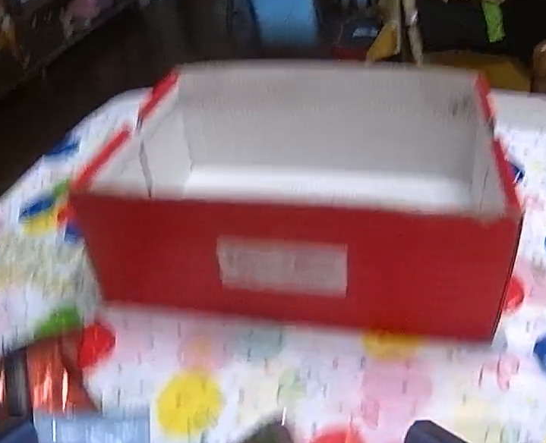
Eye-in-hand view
Looking through the camera, the red box seen at [304, 262] is about 13 inches away.
Looking through the camera, pixel [347, 410] is about 13 inches away.
Looking through the camera, pixel [440, 63] is about 79 inches away.
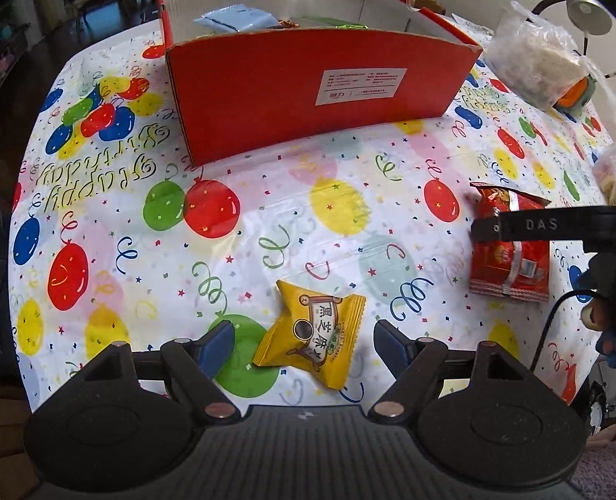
Looking through the camera, the counter seen at [308, 215] is about 8 inches away.
Looking through the camera, pixel [473, 283] is about 8 inches away.
Looking through the camera, pixel [297, 54] is about 6 inches away.
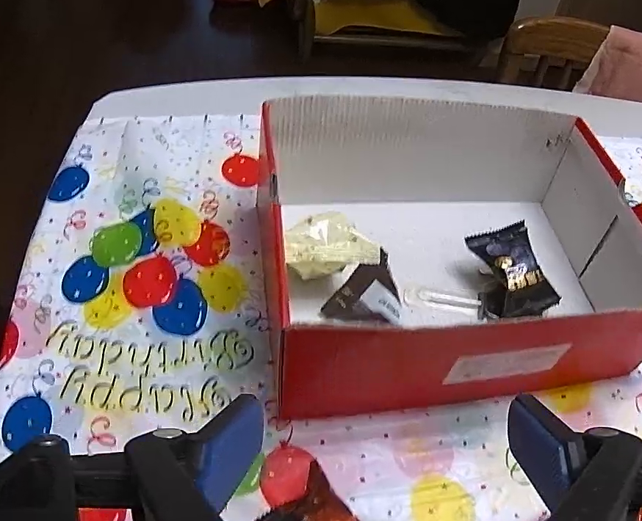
Looking through the camera, the balloon-print tablecloth seen at [128, 299] is about 16 inches away.
Looking through the camera, the black packet seen at [514, 273] is about 16 inches away.
Looking through the camera, the brown packet seen at [367, 295] is about 15 inches away.
